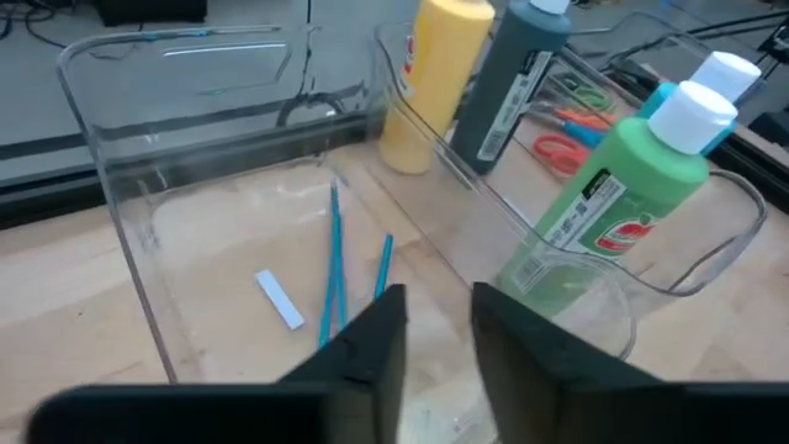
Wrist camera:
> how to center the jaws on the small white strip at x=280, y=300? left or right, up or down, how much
8.4 cm left / 7.3 cm down
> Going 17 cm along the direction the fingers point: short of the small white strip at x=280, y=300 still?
No
